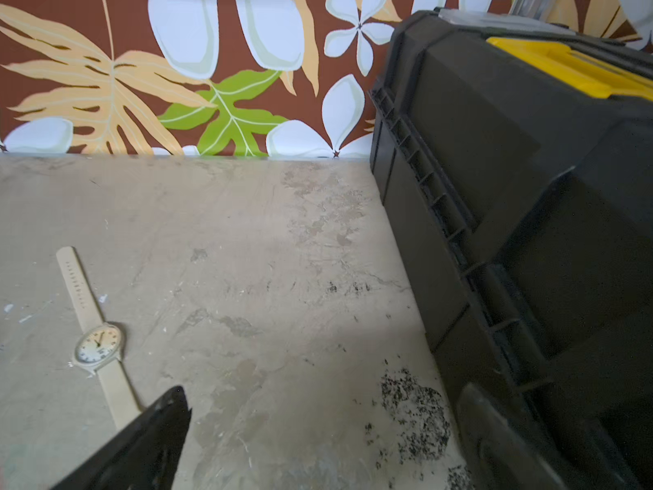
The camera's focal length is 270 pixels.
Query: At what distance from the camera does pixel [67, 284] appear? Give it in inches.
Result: 9.6in
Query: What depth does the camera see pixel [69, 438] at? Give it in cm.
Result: 17.4cm
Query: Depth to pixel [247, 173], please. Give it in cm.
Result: 39.0cm
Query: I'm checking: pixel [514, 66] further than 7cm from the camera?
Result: Yes
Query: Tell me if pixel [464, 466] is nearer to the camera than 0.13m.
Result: No
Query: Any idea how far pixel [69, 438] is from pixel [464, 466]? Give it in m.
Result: 0.260m
